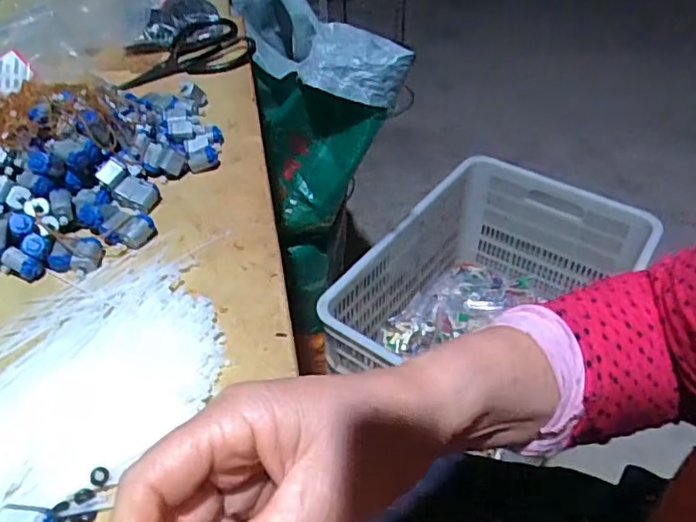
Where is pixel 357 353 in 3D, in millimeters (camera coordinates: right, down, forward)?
(15, 152, 954)

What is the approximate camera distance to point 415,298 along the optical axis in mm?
1314

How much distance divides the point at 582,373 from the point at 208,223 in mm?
311

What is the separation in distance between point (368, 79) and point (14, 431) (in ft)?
1.92

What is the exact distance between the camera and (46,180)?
461 mm

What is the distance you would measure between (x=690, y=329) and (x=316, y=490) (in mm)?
231

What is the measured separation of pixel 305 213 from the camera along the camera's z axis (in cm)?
87.4

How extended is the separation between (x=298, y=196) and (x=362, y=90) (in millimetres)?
184

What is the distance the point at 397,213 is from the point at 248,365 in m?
1.47

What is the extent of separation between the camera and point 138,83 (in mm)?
663

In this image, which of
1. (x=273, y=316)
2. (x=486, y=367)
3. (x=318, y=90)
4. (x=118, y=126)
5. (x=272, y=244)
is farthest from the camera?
(x=318, y=90)

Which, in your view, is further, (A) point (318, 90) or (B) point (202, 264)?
(A) point (318, 90)

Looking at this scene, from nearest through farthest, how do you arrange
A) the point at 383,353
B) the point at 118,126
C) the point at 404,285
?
the point at 118,126
the point at 383,353
the point at 404,285

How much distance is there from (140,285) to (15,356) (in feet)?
0.31

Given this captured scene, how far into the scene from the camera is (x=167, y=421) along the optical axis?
1.130ft

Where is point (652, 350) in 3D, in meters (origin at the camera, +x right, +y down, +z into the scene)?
(0.170, 0.050, 0.330)

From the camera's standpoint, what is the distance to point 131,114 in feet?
1.80

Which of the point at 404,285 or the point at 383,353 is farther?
the point at 404,285

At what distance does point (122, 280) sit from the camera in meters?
0.43

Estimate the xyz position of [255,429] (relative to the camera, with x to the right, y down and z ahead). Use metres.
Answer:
(-0.033, 0.059, 0.204)

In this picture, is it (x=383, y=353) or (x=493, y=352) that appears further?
(x=383, y=353)

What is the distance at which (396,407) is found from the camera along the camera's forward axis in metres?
0.22

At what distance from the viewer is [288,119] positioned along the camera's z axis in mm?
808
